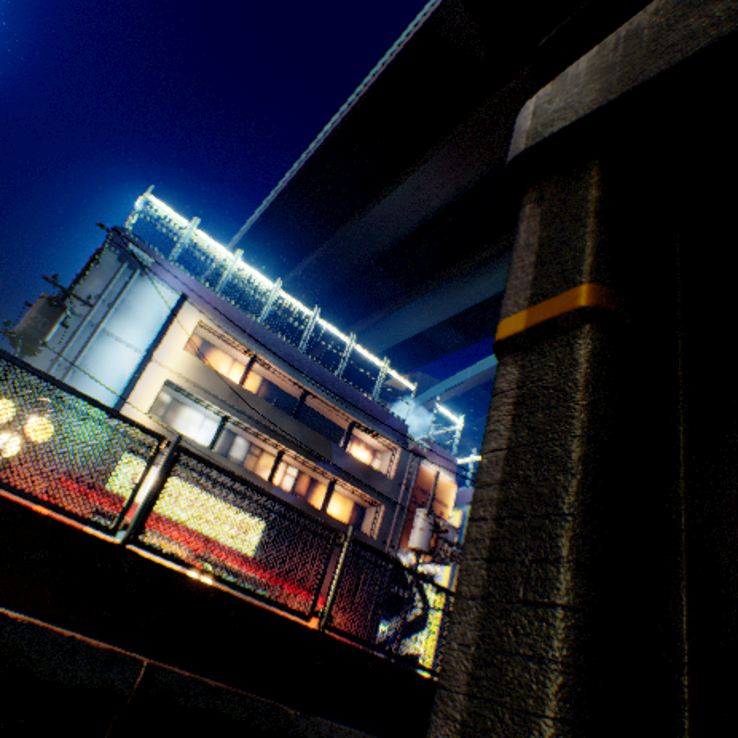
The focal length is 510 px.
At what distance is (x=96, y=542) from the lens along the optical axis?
4.27 metres

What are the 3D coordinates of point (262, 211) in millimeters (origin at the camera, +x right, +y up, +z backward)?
(-7528, 10863, -35526)

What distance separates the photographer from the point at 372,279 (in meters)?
36.6

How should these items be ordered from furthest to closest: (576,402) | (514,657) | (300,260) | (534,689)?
(300,260) → (576,402) → (514,657) → (534,689)

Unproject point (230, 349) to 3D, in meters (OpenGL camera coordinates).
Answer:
(-6.05, 0.82, -21.64)

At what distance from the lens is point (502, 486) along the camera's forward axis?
5.30 m

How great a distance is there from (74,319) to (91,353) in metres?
1.30

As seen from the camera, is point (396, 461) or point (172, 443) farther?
point (396, 461)

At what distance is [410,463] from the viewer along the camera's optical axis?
2453 centimetres

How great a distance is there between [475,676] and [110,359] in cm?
1688

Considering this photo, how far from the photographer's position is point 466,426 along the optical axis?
46.8m

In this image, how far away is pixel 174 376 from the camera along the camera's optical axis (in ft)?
61.5

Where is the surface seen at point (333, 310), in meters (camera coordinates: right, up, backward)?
(-2.97, 4.66, -41.06)

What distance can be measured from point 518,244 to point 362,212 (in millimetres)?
25310

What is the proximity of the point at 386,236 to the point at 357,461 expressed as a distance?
14.9 metres

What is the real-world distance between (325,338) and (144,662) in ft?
135

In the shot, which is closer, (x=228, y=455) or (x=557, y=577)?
(x=557, y=577)

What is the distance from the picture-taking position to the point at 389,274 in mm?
36202

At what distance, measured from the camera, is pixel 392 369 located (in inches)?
1805

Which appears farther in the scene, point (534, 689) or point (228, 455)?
point (228, 455)

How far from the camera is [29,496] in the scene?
4.46m

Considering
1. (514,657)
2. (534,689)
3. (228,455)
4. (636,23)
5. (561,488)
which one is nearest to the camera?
(534,689)

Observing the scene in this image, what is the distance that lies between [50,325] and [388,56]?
70.8 ft
